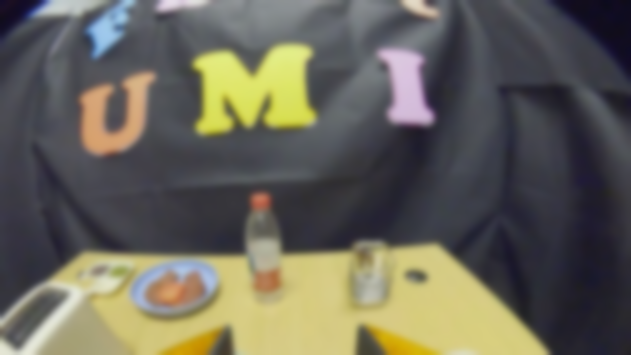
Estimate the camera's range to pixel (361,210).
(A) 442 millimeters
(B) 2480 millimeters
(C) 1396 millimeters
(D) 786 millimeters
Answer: D
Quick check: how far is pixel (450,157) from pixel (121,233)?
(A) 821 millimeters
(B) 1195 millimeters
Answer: B
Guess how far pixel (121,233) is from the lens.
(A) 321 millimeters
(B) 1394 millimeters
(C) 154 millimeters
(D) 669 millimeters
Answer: D
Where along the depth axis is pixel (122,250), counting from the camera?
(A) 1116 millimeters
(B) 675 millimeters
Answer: B
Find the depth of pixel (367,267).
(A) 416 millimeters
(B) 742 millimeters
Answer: A
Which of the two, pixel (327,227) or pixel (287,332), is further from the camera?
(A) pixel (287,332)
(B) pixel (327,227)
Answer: B
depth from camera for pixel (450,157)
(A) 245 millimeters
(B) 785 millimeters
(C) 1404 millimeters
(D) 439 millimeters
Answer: B
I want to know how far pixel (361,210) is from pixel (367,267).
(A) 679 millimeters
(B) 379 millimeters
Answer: B
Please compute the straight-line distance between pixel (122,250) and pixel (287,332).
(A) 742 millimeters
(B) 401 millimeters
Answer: A
